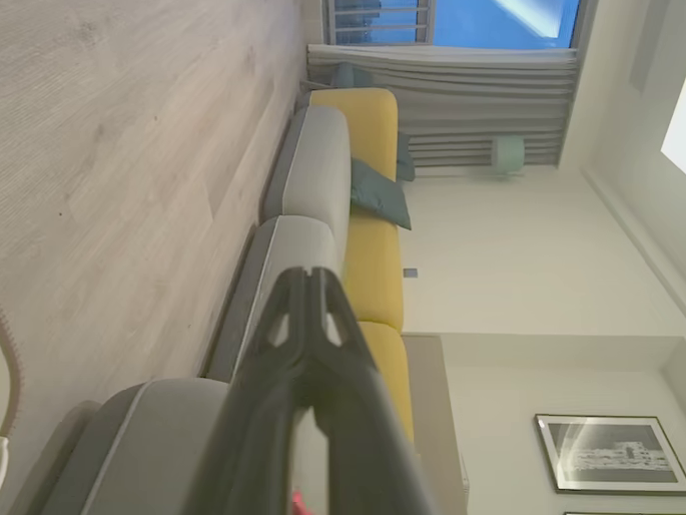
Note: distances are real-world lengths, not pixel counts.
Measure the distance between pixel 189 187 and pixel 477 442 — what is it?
7.088ft

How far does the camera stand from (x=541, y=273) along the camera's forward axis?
130.46 inches

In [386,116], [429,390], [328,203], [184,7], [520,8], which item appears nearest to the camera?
[184,7]

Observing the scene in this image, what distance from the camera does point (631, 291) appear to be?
3.206m

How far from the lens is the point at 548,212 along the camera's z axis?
387.2cm

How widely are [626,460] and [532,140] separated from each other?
259.8 cm

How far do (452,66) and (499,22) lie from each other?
761mm

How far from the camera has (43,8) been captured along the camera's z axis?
70.3 cm

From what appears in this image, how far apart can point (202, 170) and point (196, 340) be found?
51.0 centimetres

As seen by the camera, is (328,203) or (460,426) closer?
(328,203)

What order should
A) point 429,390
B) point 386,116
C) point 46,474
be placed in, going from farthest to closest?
1. point 386,116
2. point 429,390
3. point 46,474

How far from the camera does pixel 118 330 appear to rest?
97.6 centimetres

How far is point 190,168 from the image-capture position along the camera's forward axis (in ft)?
4.474

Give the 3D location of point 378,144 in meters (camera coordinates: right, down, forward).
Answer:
(0.227, -0.761, 3.260)

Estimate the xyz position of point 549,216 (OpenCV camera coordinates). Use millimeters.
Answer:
(1593, -319, 3851)

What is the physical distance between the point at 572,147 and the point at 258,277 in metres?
3.582

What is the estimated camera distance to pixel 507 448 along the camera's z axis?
2719 mm

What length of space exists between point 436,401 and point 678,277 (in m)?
2.036

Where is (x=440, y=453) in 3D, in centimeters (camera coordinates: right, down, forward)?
(43.1, 88.0, 228.0)

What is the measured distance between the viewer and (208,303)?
152.1 centimetres

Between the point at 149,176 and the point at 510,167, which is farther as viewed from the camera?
the point at 510,167

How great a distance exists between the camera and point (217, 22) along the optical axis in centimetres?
158.2
